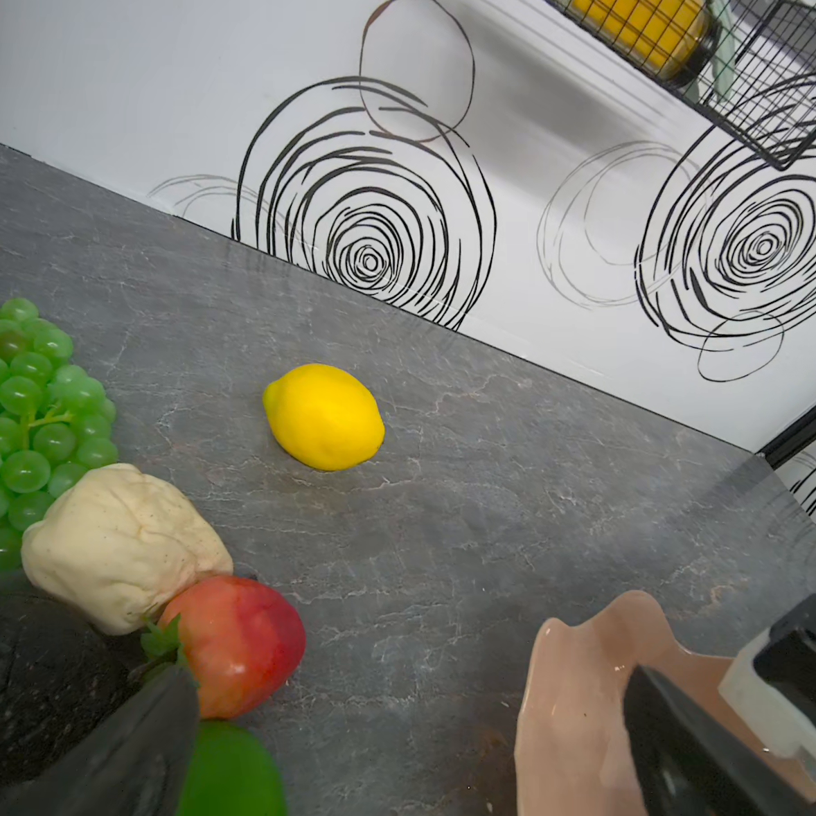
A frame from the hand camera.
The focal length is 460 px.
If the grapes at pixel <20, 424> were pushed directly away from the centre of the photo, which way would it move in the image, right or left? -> left
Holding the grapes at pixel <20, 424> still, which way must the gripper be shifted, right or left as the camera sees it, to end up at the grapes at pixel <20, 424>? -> left
